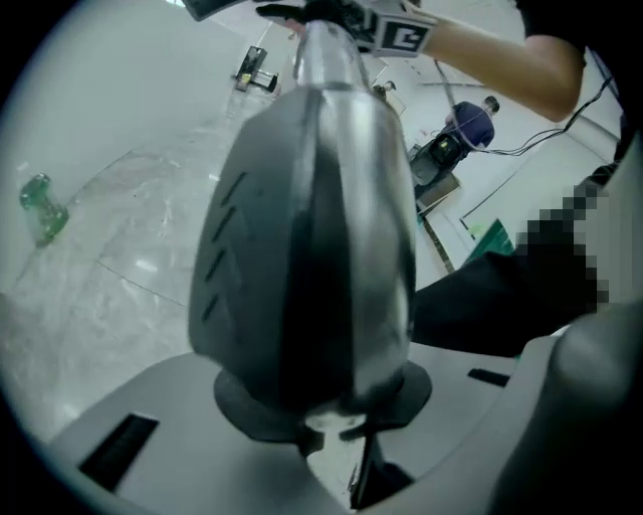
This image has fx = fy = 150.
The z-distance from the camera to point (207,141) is 53.0 cm.
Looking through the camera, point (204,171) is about 43.7 cm away.
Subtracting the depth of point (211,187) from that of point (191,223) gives -9.2 cm.
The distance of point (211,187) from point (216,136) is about 46.9 cm.
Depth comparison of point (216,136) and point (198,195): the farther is point (216,136).
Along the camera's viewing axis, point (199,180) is 40.7 cm out.
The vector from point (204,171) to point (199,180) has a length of 6.1 cm.
